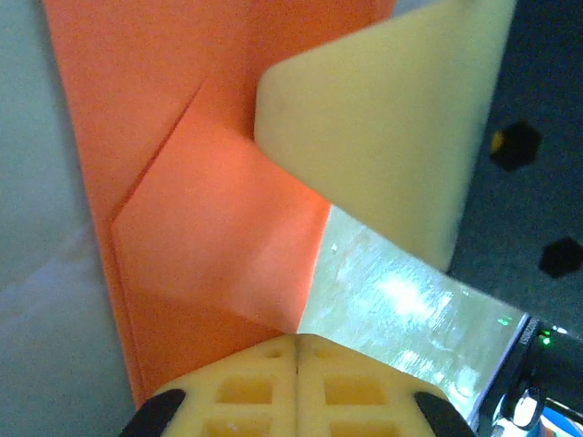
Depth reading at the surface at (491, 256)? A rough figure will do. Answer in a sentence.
Seen from the camera, the surface at (491, 256) lies at a depth of 5 centimetres.

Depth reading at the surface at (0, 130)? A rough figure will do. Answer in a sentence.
Seen from the camera, the surface at (0, 130) lies at a depth of 4 centimetres.

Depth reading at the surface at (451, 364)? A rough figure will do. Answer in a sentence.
Seen from the camera, the surface at (451, 364) lies at a depth of 20 centimetres.

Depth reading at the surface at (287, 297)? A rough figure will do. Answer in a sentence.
Seen from the camera, the surface at (287, 297) lies at a depth of 9 centimetres.

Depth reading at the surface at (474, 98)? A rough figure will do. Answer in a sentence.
Seen from the camera, the surface at (474, 98) lies at a depth of 4 centimetres.

